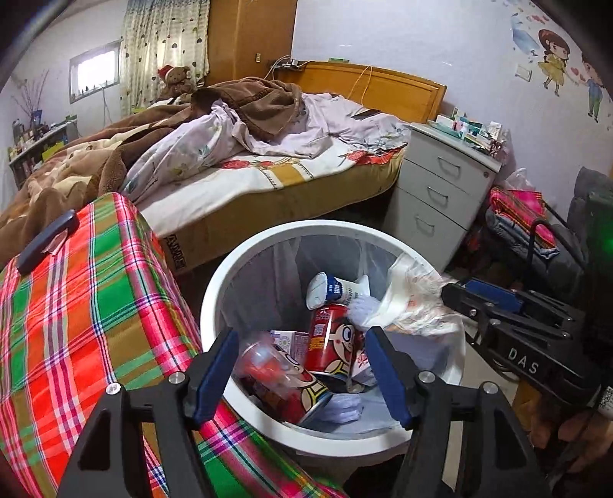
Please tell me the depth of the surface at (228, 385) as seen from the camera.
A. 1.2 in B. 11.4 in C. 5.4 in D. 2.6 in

C

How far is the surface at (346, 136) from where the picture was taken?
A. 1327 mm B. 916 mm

B

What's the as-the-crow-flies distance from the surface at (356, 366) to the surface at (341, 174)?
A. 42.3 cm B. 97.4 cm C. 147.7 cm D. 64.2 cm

D

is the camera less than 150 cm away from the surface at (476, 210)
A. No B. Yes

B

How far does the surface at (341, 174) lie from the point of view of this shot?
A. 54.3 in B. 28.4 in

B

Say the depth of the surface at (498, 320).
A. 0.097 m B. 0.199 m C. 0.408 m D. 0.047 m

A

